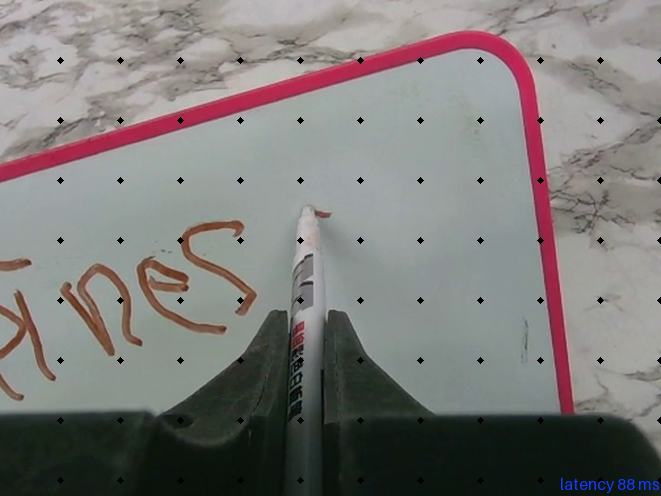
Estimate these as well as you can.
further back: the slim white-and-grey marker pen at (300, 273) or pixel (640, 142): pixel (640, 142)
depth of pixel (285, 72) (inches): 16.1
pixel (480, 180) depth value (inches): 7.6
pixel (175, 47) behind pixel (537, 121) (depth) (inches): 9.4
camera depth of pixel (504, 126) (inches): 7.4
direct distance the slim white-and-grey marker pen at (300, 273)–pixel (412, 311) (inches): 2.6
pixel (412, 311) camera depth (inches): 8.2
